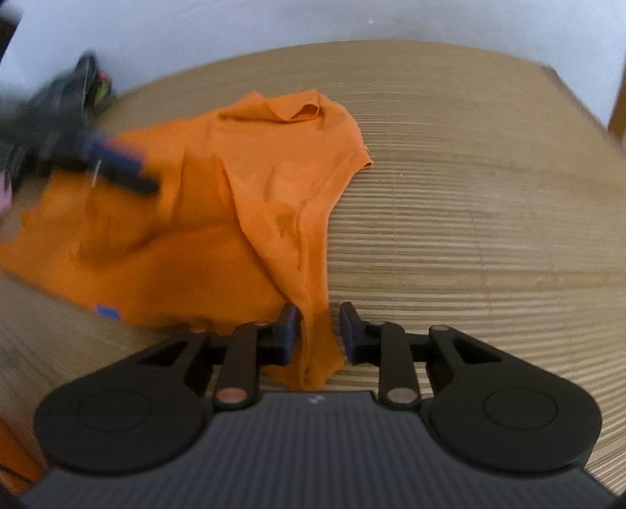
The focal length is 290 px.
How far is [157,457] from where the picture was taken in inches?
1.47

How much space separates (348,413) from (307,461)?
0.02m

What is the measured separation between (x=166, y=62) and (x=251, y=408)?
0.80m

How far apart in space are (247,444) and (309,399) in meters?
0.02

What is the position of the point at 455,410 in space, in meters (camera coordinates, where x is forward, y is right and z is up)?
(0.051, 0.029, -0.031)

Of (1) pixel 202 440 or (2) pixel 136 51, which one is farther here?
(2) pixel 136 51

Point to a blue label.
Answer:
(107, 312)

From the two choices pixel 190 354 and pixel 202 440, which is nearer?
pixel 202 440

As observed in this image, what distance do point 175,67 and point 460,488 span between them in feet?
2.69

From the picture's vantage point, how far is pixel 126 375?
0.06 m

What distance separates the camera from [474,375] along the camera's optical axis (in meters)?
0.06

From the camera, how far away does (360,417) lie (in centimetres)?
5.3

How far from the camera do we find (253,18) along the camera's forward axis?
1.463ft

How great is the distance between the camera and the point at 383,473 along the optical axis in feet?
0.12

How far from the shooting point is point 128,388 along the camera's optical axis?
0.175 ft

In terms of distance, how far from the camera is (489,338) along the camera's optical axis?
161 mm

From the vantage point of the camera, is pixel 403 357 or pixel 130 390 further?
pixel 403 357

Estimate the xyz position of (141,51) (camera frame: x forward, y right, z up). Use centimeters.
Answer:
(48.4, -45.4, 54.0)
